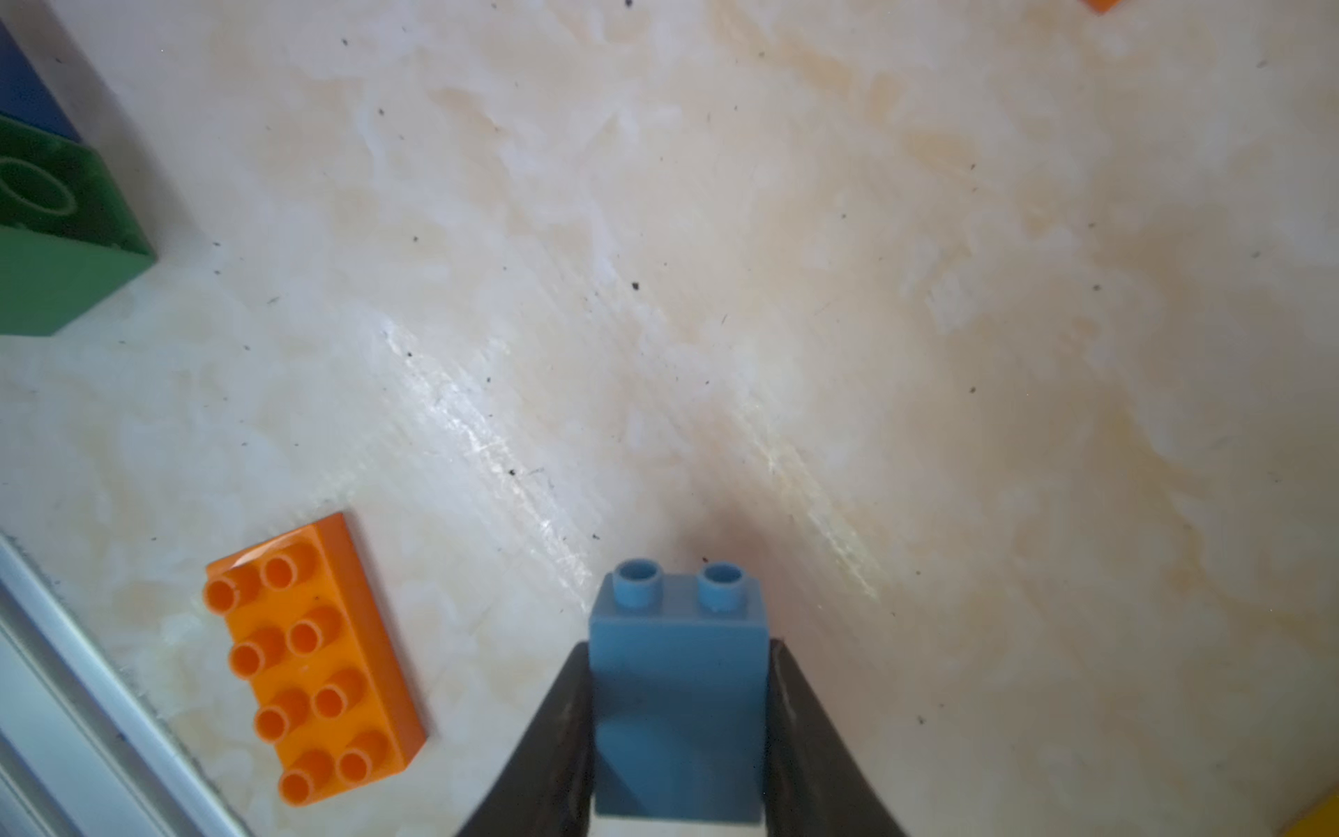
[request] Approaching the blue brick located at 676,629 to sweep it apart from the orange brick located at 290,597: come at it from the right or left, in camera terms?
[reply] left
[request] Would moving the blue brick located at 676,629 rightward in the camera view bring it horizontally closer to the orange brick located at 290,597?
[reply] no
